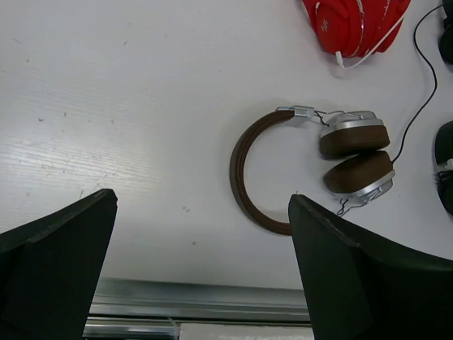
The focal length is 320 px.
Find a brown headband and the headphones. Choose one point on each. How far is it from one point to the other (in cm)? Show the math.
Brown headband: pixel (275, 118), depth ≈ 38.3 cm
Headphones: pixel (356, 20), depth ≈ 38.5 cm
Difference across the image ≈ 15.6 cm
Depth difference = 38.5 - 38.3 = 0.2 cm
Distance = √(difference across the image² + depth difference²) = √(15.6² + 0.2²) = 15.6 cm
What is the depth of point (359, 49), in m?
0.408
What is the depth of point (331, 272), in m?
0.096
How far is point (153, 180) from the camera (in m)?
0.370
